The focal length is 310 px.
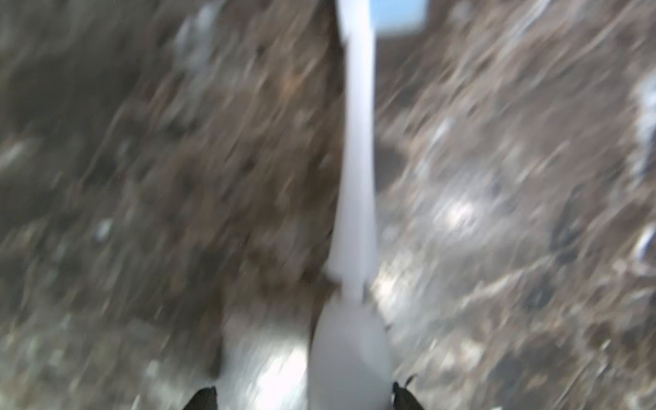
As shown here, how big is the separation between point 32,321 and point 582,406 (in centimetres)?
18.8

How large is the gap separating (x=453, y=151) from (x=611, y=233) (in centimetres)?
5.7

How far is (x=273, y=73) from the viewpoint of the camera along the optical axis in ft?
0.273

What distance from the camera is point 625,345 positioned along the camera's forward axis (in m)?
0.114

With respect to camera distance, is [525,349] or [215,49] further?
[525,349]

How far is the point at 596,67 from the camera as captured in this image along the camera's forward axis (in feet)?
0.306

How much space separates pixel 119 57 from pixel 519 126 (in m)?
0.109

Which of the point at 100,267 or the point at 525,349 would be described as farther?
the point at 525,349

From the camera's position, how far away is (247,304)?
9.5 centimetres

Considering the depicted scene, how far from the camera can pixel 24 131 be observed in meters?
0.078

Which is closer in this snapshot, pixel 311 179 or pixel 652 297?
pixel 311 179

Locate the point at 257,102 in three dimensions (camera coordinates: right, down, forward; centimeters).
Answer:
(-1.9, -2.5, 8.4)

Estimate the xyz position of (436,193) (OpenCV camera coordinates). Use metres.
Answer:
(0.031, -0.003, 0.095)

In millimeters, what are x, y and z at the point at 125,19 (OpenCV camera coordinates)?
(-51, -43, 76)

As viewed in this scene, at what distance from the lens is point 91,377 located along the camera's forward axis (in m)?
0.094

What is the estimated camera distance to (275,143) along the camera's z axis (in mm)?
87

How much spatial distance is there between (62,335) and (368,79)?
4.61 inches

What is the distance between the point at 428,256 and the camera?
9.9cm

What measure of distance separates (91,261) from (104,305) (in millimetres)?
14

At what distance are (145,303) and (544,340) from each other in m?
0.131

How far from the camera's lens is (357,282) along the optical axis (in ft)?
0.319
